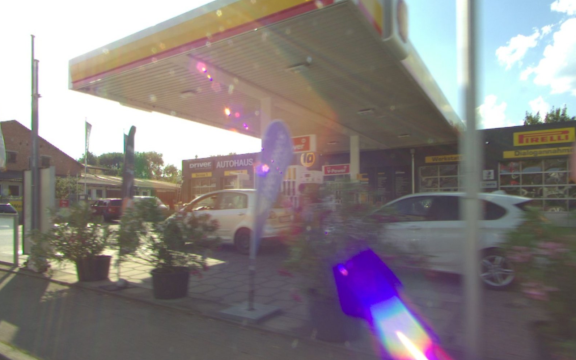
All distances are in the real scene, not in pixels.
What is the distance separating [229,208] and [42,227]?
403 cm

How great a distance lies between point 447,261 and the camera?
5.99 m

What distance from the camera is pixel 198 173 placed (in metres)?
31.3

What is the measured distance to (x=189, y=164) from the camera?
32.0 meters

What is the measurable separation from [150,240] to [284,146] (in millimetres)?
2165

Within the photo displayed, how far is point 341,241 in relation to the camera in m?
3.06

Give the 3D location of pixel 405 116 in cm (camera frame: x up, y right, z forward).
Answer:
(250, 485, 1460)

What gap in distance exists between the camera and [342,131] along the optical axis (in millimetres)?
16858

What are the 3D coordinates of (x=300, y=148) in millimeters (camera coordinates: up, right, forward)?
(933, 395, 10871)

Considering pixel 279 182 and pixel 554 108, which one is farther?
pixel 554 108

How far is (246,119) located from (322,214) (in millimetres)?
12357

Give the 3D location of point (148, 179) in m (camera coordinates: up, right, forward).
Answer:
(0.02, -26.37, 68.09)

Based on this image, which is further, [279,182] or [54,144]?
[54,144]

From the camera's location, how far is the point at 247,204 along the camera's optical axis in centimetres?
877

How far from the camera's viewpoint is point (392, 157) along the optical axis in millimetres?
22070

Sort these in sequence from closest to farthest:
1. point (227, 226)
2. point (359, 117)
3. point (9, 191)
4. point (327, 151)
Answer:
point (227, 226) → point (359, 117) → point (327, 151) → point (9, 191)

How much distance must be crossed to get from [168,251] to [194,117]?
36.2ft

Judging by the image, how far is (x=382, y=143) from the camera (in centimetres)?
2049

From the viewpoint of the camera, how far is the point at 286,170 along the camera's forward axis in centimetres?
471

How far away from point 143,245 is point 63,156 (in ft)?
168

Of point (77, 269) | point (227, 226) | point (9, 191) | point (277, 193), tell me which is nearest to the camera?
point (277, 193)

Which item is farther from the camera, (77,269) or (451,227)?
(77,269)

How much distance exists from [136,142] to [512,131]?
63.0ft
